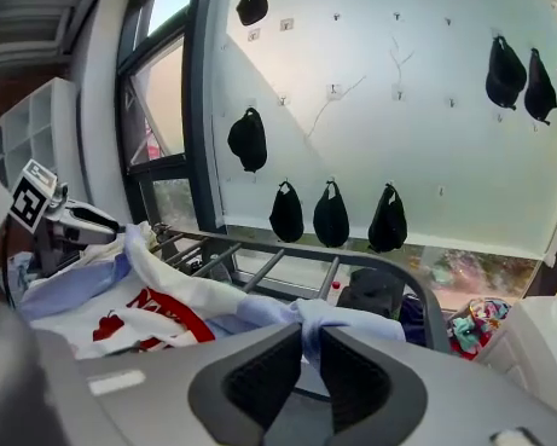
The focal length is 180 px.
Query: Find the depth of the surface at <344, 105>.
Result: 53.8 cm
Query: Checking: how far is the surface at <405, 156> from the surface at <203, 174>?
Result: 84.5 cm
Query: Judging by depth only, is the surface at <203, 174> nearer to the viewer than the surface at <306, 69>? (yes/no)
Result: no
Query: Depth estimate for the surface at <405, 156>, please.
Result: 49.7 cm
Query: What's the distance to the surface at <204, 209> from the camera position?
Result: 89.4 cm
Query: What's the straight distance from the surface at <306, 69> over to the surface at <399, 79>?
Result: 32.3 cm
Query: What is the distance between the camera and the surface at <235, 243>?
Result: 38.8 cm
